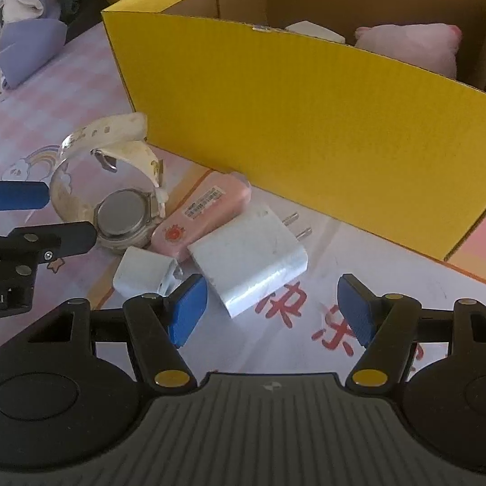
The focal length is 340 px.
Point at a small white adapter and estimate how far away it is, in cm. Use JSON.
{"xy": [252, 255], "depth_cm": 17.1}
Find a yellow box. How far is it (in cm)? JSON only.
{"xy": [402, 152], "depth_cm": 14.4}
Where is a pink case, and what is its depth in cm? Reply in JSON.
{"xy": [220, 198], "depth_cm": 20.6}
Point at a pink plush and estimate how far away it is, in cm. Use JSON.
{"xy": [430, 48], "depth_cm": 21.9}
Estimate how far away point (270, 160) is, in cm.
19.8
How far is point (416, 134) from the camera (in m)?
0.133
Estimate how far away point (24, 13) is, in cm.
36.1
